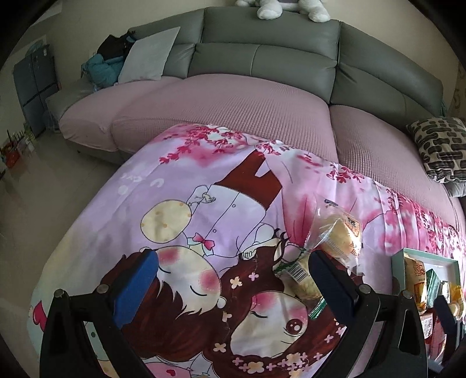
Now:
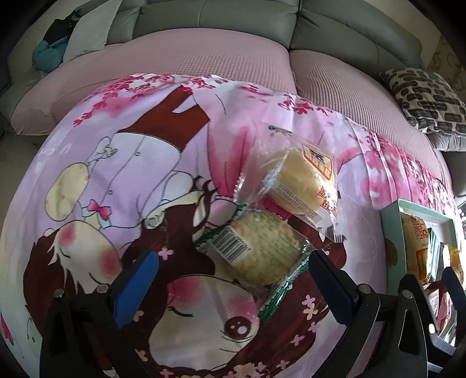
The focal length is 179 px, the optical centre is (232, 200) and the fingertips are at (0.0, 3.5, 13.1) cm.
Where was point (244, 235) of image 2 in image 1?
[306, 267]
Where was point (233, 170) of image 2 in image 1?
[299, 226]
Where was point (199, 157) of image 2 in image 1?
[278, 215]
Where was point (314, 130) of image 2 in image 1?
[349, 197]
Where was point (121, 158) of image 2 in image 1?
[220, 206]
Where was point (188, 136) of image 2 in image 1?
[269, 198]
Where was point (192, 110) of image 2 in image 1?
[268, 175]
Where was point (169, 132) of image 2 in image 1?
[255, 193]
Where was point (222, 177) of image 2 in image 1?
[292, 230]
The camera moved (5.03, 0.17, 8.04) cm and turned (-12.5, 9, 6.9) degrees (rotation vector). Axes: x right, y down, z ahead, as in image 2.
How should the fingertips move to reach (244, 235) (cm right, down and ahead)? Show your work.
Same point in image 1: (306, 267)
Lens distortion: too large to triangulate
Estimated depth ≈ 11.5 cm
Right of the camera = (x - centre x) * depth / focal length = (244 - 232) * 11.5 / 179 = 0.8 cm
Down from the camera = (y - centre y) * depth / focal length = (235 - 200) * 11.5 / 179 = 2.2 cm
From the fingertips = (right, down, depth) - fingertips = (0.8, 2.2, 11.5) - (0.0, 3.5, 13.1) = (0.8, -1.3, -1.6) cm
If I closed now, would that point be between the fingertips? maybe
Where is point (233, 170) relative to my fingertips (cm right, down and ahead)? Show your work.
Same point in image 1: (299, 226)
Lens distortion: too large to triangulate
Estimated depth ≈ 15.1 cm
Right of the camera = (x - centre x) * depth / focal length = (233 - 232) * 15.1 / 179 = 0.1 cm
Down from the camera = (y - centre y) * depth / focal length = (170 - 200) * 15.1 / 179 = -2.5 cm
From the fingertips = (right, down, depth) - fingertips = (0.1, -2.5, 15.1) - (0.0, 3.5, 13.1) = (0.1, -6.0, 2.0) cm
If I closed now, would that point be between the fingertips? no
